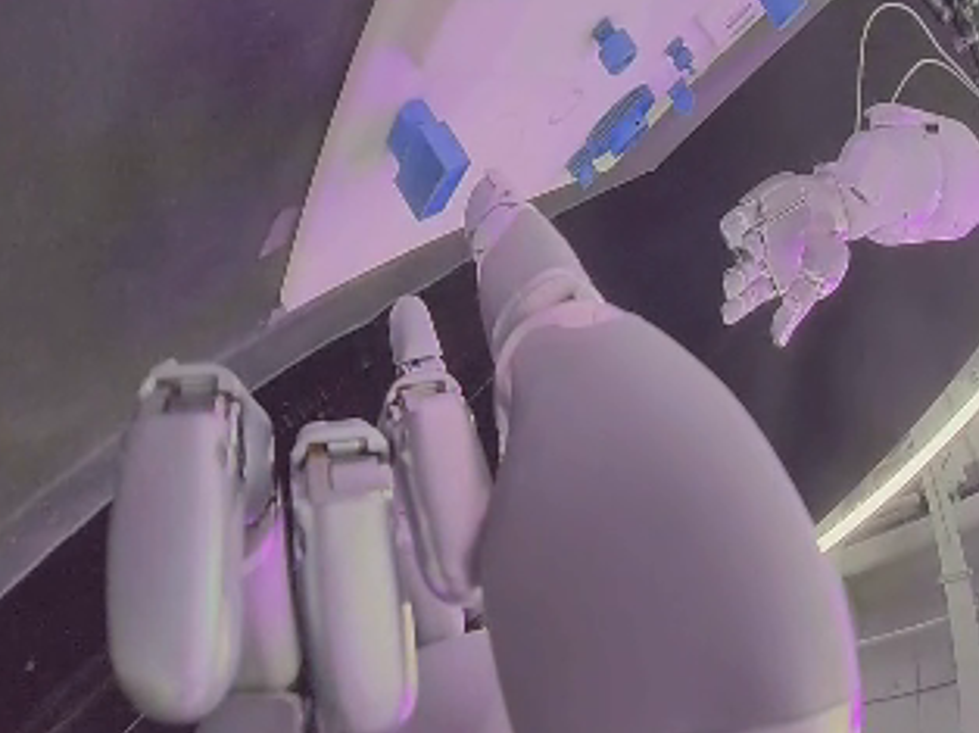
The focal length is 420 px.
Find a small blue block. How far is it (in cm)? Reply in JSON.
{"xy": [425, 138], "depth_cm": 11.6}
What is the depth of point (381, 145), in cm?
12.8
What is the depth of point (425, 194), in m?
0.122
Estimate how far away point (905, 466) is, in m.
1.728
